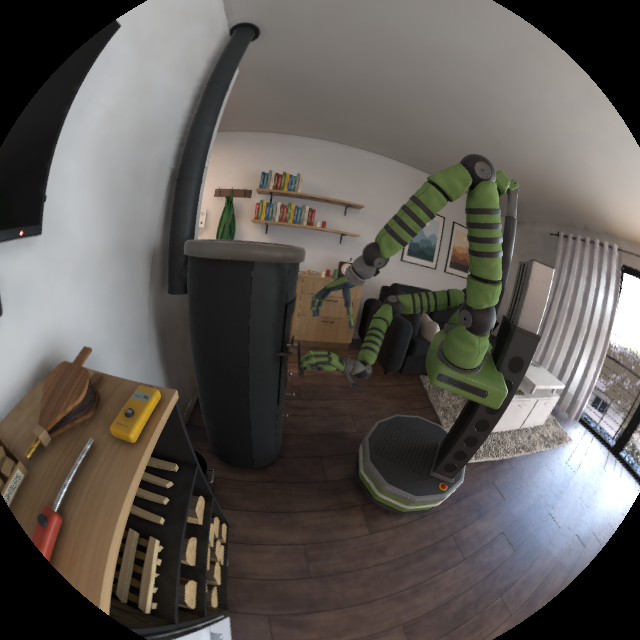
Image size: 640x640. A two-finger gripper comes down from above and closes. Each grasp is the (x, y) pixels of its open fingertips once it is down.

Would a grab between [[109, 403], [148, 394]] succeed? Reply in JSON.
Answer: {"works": false, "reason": "finger_hits_object"}

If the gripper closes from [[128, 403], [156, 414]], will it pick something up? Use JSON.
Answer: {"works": true}

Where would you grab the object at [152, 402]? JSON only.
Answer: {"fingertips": [[118, 410], [157, 421]]}

